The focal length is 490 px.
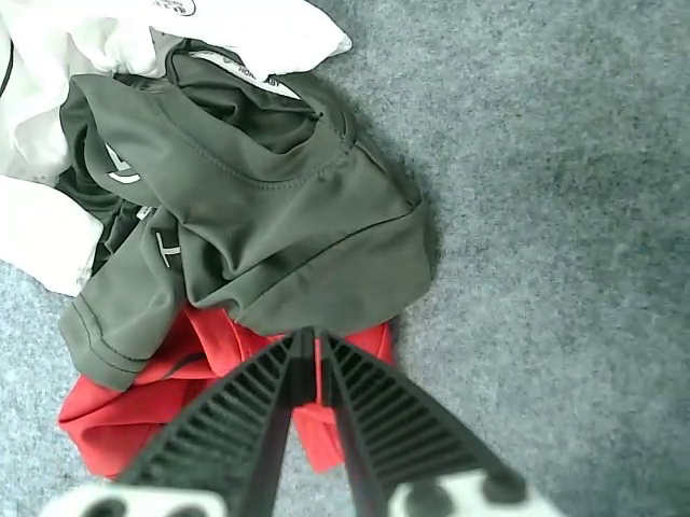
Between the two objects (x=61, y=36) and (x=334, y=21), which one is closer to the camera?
(x=61, y=36)

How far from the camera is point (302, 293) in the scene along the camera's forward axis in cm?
23.6

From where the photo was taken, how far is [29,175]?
0.29 metres

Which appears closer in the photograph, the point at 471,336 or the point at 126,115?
the point at 126,115

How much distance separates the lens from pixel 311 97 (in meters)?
0.27

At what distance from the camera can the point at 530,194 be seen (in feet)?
0.86

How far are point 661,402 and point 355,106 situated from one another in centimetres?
22.6

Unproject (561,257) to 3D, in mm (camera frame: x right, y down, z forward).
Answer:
(115, -1, 258)

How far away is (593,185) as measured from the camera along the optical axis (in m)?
0.26

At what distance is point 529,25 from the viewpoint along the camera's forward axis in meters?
0.26

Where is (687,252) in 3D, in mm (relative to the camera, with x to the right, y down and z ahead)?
(173, -4, 245)

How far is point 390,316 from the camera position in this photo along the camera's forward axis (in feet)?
0.83

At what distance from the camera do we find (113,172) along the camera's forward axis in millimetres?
259

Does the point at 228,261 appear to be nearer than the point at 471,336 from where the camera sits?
Yes

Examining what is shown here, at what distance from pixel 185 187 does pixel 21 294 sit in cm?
17.8

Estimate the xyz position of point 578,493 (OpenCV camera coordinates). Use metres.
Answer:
(0.122, 0.122, 0.253)

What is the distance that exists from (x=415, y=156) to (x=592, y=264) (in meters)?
0.11

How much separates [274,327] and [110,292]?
4.23 inches

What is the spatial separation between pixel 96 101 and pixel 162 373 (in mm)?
141

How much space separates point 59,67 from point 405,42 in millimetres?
191

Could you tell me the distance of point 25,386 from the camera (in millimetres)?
331
